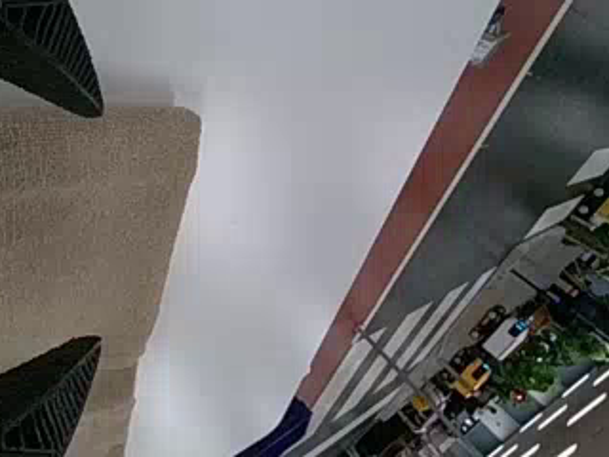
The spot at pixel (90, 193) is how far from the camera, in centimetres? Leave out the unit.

25.1

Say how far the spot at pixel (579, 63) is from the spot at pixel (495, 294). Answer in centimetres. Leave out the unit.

458.3

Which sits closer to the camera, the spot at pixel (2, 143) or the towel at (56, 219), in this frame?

spot at pixel (2, 143)

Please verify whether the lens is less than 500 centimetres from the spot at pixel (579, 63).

Yes.

